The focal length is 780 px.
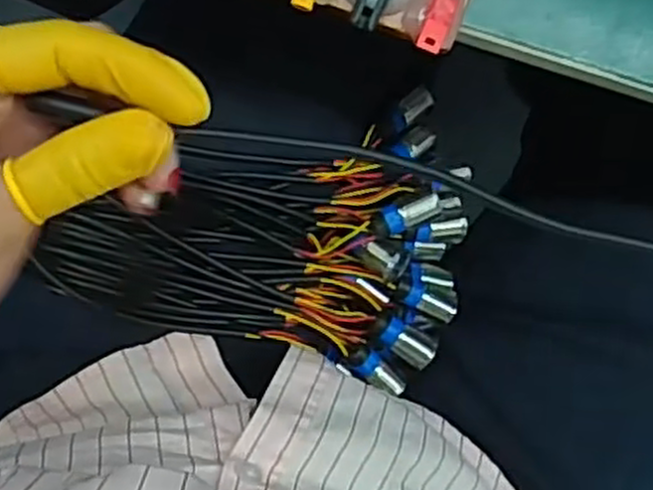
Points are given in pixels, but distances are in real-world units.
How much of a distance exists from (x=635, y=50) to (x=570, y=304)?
17.3cm

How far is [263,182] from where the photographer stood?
39.9cm

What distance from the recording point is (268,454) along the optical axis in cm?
34.5

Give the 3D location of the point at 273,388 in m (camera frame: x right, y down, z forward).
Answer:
(-0.025, 0.068, 0.372)

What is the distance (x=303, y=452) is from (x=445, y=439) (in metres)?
0.09

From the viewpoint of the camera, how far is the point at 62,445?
343mm

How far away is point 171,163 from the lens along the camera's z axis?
23.8cm

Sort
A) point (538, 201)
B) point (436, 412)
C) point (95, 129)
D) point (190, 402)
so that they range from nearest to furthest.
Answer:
point (95, 129) → point (190, 402) → point (436, 412) → point (538, 201)

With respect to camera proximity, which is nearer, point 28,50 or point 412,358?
point 28,50

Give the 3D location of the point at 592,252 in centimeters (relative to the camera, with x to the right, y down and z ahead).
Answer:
(13.7, 0.4, 40.9)

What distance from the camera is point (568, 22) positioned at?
0.27m

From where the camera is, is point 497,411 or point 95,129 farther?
point 497,411

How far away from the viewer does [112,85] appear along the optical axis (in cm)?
22.5

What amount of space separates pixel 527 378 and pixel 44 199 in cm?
28.1

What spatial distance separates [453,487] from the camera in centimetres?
39.8

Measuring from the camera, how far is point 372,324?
0.42 metres

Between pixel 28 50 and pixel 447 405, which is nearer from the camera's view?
pixel 28 50

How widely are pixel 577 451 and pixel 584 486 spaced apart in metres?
0.02

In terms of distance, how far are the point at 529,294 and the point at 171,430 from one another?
0.20 metres

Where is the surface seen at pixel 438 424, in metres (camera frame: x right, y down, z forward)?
(0.059, 0.095, 0.419)

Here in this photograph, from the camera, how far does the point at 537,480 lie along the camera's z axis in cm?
41.4

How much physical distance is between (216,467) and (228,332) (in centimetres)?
8.9

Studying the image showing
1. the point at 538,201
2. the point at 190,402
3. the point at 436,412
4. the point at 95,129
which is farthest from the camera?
the point at 538,201
